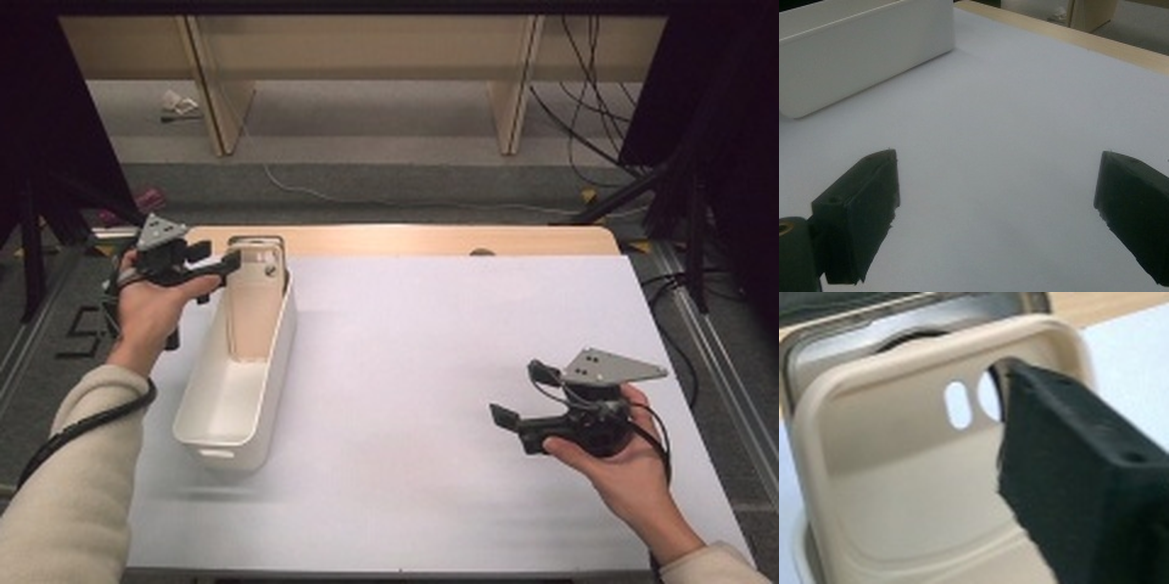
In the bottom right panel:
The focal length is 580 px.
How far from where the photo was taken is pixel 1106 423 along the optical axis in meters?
0.088

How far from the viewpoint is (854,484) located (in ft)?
0.466

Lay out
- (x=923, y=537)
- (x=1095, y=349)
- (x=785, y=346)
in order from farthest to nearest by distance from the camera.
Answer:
(x=1095, y=349) > (x=923, y=537) > (x=785, y=346)

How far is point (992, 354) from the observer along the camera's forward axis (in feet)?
0.487

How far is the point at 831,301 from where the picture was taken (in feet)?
4.775

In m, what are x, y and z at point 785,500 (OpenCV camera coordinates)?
(-0.087, 0.030, 0.261)

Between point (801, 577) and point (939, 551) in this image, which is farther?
point (939, 551)

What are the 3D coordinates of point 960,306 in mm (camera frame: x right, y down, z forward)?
(-3, -34, 149)

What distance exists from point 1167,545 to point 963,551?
0.296ft

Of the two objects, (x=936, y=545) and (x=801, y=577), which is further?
(x=936, y=545)

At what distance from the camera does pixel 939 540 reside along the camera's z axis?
0.525 ft

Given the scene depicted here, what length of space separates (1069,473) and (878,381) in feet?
0.204

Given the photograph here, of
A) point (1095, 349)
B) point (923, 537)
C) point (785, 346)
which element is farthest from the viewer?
point (1095, 349)

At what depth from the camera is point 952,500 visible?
16.0 cm

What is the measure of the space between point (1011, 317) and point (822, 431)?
60mm

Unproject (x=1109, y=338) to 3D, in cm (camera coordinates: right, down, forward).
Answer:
(8.3, -6.4, 39.3)

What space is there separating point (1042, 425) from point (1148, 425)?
0.262m

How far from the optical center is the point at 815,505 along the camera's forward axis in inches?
5.24

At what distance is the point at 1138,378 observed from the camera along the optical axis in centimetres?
37.0

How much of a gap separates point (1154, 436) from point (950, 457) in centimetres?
20.8

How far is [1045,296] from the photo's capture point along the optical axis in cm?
16.3

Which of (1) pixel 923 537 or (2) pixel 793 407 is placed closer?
(2) pixel 793 407

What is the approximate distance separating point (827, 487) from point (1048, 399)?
0.063 metres
